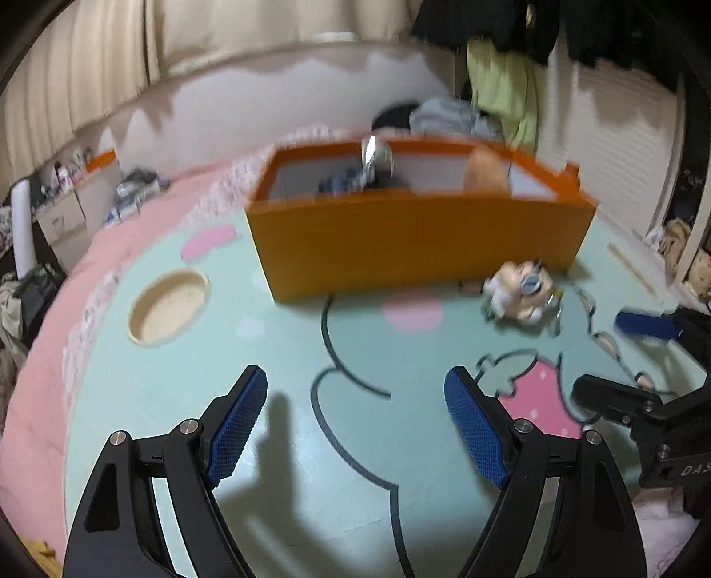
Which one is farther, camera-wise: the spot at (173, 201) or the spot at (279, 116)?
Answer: the spot at (279, 116)
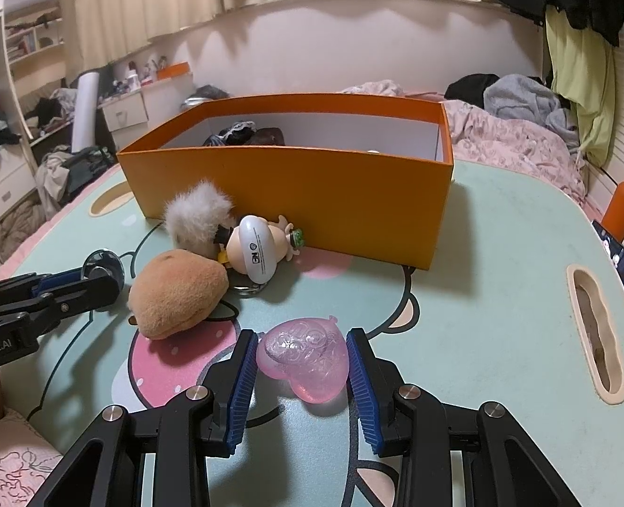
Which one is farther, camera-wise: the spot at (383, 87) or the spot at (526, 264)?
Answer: the spot at (383, 87)
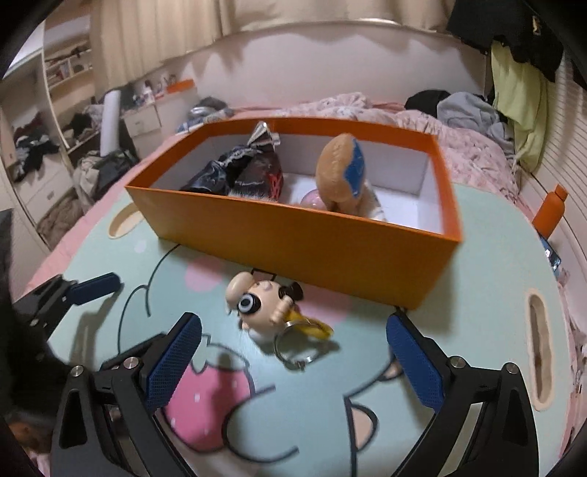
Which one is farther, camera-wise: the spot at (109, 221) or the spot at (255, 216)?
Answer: the spot at (109, 221)
